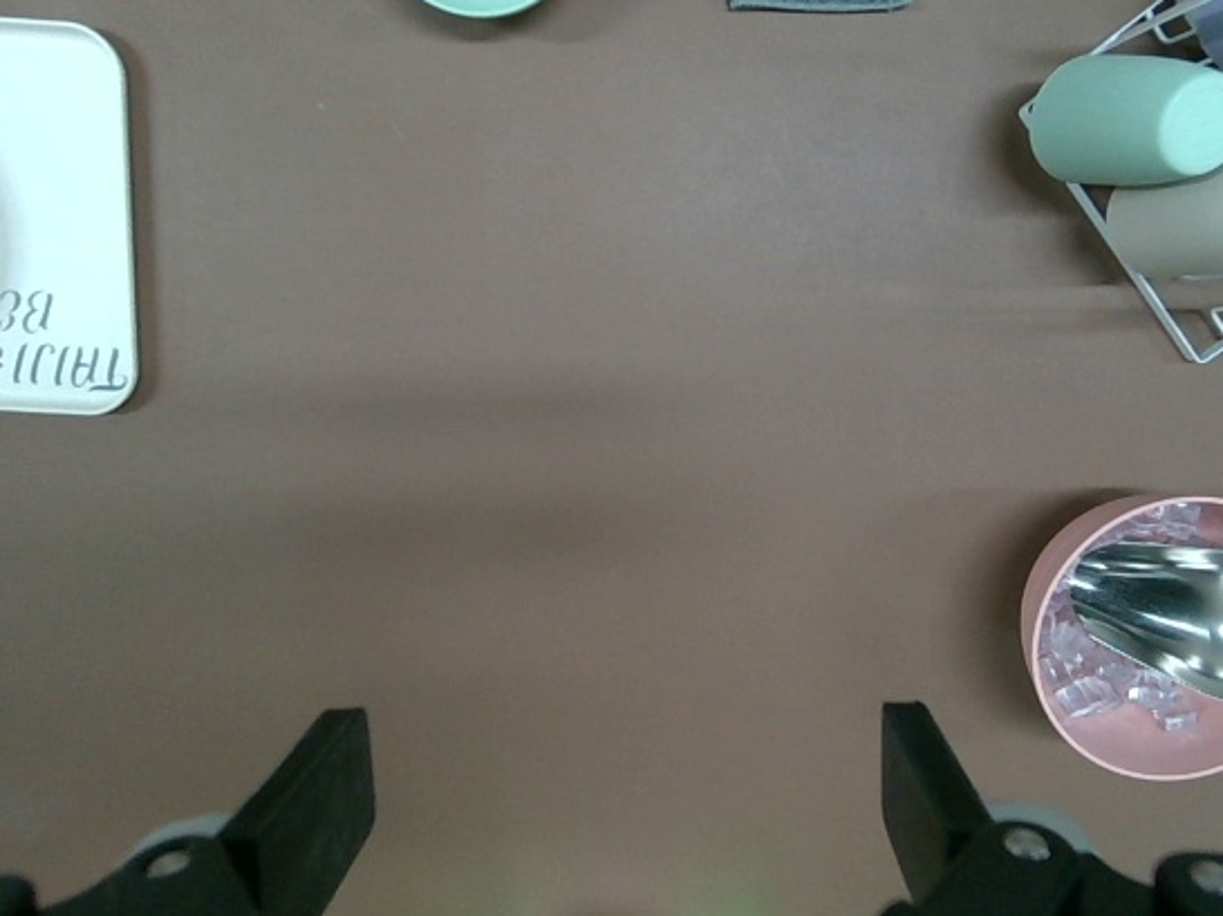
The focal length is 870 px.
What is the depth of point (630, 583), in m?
0.645
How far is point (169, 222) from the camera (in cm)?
60.0
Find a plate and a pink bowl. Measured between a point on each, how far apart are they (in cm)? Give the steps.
Plate: at (50, 325), depth ≈ 60.8 cm
Pink bowl: at (1121, 740), depth ≈ 60.1 cm
Gap across the image ≈ 80.9 cm
Depth gap = 60.8 − 60.1 = 0.7 cm
Straight-line distance = √(gap across the image² + depth gap²) = √(80.9² + 0.7²) = 80.9 cm
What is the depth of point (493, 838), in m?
0.676
